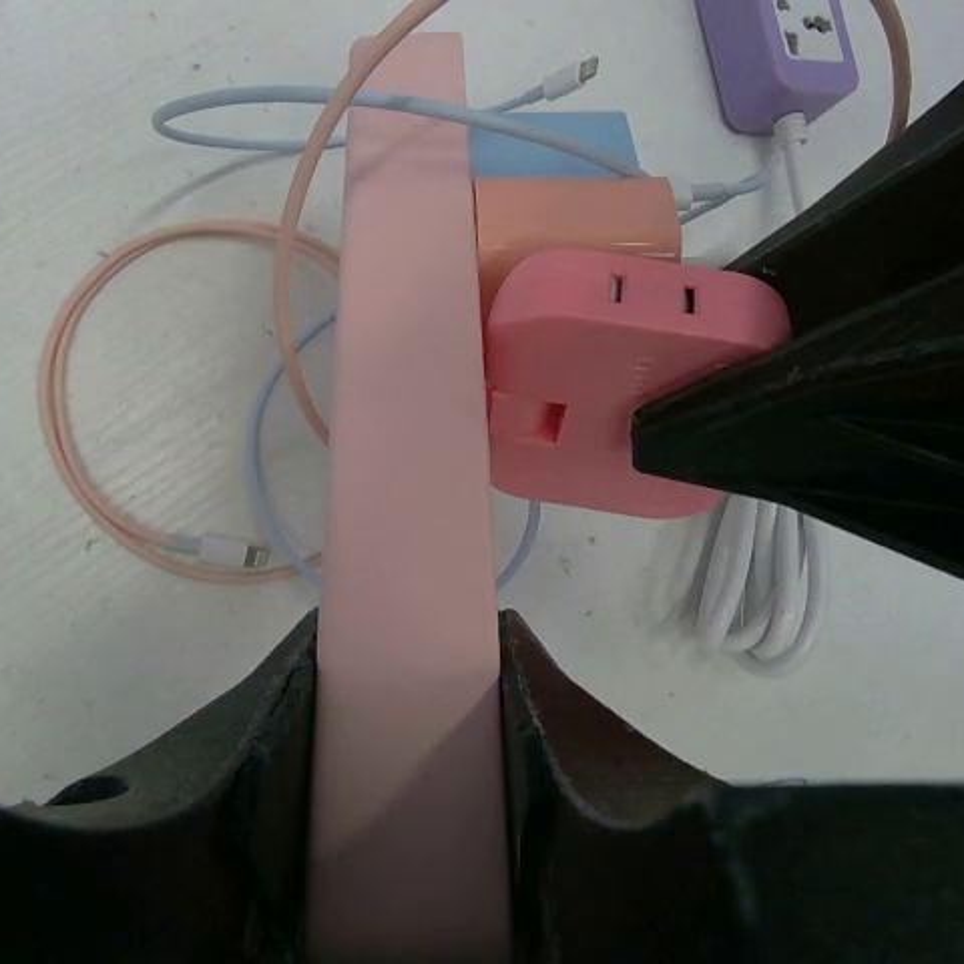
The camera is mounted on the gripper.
the purple socket seen at <780, 51> depth along approach from fingertips: 265 mm.
the long pink power strip seen at <404, 402> forward separation from the fingertips along the tool axis: 19 mm.
the plug seen at <611, 382> forward offset from the jaw tips along the tool axis: 29 mm.
